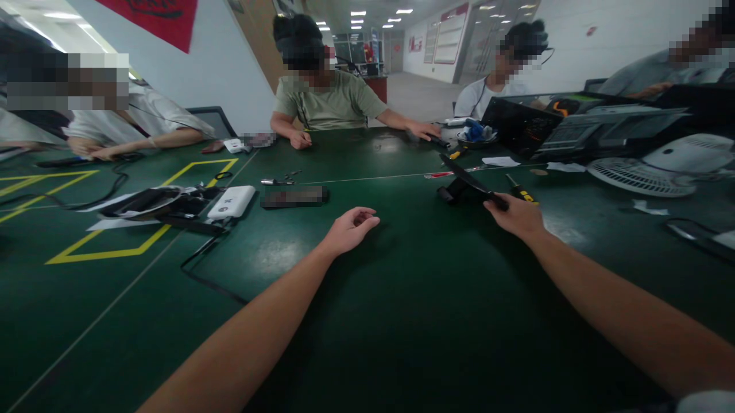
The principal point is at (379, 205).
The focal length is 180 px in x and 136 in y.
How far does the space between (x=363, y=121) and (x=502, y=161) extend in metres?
0.867

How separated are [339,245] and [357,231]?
4.6 cm

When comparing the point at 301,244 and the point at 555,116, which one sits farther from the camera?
the point at 555,116

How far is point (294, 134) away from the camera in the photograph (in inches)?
29.76

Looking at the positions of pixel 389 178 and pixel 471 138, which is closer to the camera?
pixel 389 178

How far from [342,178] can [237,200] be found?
1.012 feet

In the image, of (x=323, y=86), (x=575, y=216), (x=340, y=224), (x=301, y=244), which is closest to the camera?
(x=340, y=224)

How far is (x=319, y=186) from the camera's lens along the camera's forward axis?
576 millimetres

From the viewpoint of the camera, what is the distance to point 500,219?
38.7 centimetres

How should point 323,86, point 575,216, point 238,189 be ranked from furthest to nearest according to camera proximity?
point 323,86
point 238,189
point 575,216

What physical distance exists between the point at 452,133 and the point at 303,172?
789mm

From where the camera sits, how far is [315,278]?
0.286 meters

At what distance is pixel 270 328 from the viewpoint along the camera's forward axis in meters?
0.233

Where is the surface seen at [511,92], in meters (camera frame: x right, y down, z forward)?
(0.871, -0.994, 1.180)

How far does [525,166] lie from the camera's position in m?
0.632

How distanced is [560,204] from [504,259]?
0.297 metres

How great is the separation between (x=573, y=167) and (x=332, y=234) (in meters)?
0.837

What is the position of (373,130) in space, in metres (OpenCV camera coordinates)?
(-0.039, -0.559, 1.004)

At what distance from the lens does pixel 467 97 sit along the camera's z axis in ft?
3.940

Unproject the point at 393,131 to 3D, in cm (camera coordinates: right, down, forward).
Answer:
(7.3, -54.3, 98.1)

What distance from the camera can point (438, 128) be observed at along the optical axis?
2.654ft

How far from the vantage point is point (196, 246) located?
1.288 ft

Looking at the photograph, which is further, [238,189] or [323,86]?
[323,86]
